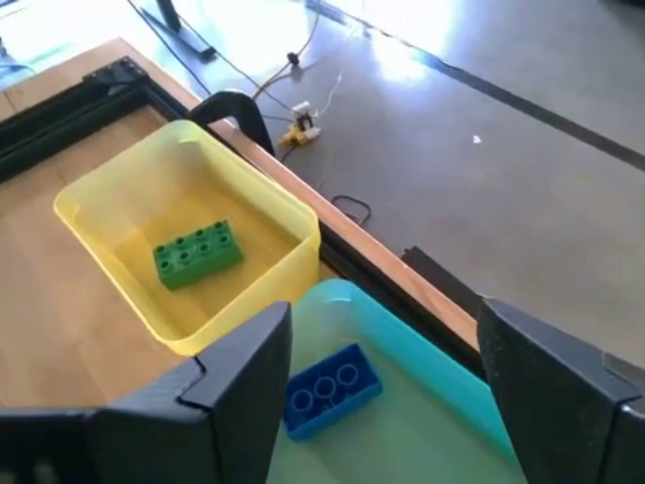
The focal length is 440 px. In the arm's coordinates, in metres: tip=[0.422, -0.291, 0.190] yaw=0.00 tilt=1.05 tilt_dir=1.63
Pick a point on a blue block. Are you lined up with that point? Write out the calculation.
Blue block: at (329, 390)
Where the gripper would land if lowered vertically: (401, 478)
Error right in the image ≈ -0.042 m
Error up in the image ≈ 0.047 m
Image right, in the arm's axes = (cos(yaw), sin(yaw)) = (cos(0.00), sin(0.00)) = (1.000, 0.000)
Image up, in the arm's axes = (-sin(yaw), cos(yaw)) = (0.000, 1.000)
Move = error right × image right + error up × image up = -0.042 × (1.000, 0.000) + 0.047 × (0.000, 1.000) = (-0.042, 0.047) m
Goal = tip + move = (0.422, -0.291) + (-0.042, 0.047) = (0.380, -0.244) m
Distance to move = √((-0.042)² + 0.047²) = 0.063 m
Lined up (within 0.02 m)? 0.063 ≥ 0.02, so no
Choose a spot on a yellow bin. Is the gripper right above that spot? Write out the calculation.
Yellow bin: at (125, 202)
Where the gripper would land if lowered vertically: (401, 478)
Error right in the image ≈ -0.224 m
Error up in the image ≈ 0.213 m
Image right, in the arm's axes = (cos(yaw), sin(yaw)) = (cos(0.00), sin(0.00)) = (1.000, 0.000)
Image up, in the arm's axes = (-sin(yaw), cos(yaw)) = (0.000, 1.000)
Move = error right × image right + error up × image up = -0.224 × (1.000, 0.000) + 0.213 × (0.000, 1.000) = (-0.224, 0.213) m
Goal = tip + move = (0.422, -0.291) + (-0.224, 0.213) = (0.198, -0.078) m
Distance to move = √((-0.224)² + 0.213²) = 0.309 m
Lined up (within 0.02 m)? 0.309 ≥ 0.02, so no
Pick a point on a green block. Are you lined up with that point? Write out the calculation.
Green block: at (196, 253)
Where the gripper would land if lowered vertically: (401, 478)
Error right in the image ≈ -0.151 m
Error up in the image ≈ 0.159 m
Image right, in the arm's axes = (cos(yaw), sin(yaw)) = (cos(0.00), sin(0.00)) = (1.000, 0.000)
Image up, in the arm's axes = (-sin(yaw), cos(yaw)) = (0.000, 1.000)
Move = error right × image right + error up × image up = -0.151 × (1.000, 0.000) + 0.159 × (0.000, 1.000) = (-0.151, 0.159) m
Goal = tip + move = (0.422, -0.291) + (-0.151, 0.159) = (0.271, -0.132) m
Distance to move = √((-0.151)² + 0.159²) = 0.219 m
Lined up (within 0.02 m)? 0.219 ≥ 0.02, so no
